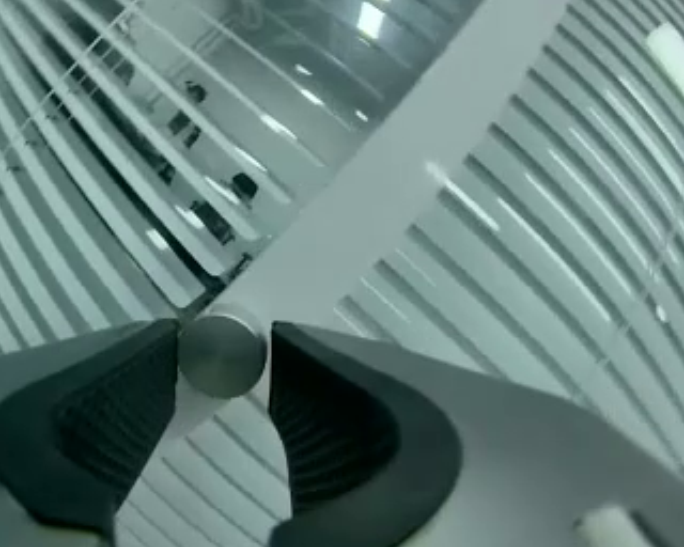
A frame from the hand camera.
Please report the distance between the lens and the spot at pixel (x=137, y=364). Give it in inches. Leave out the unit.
3.0
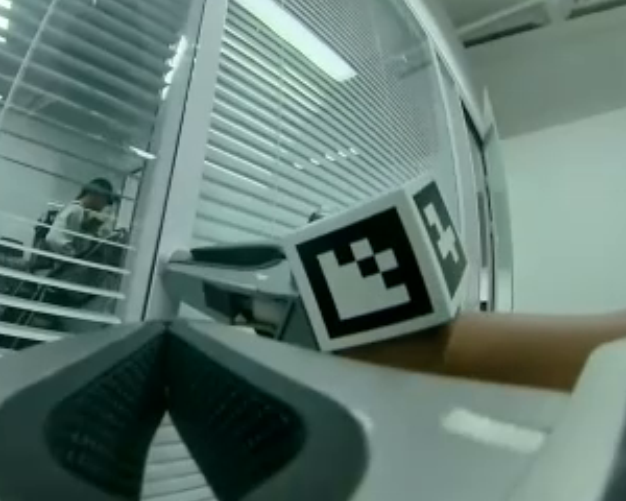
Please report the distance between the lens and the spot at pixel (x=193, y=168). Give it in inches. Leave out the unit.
11.4
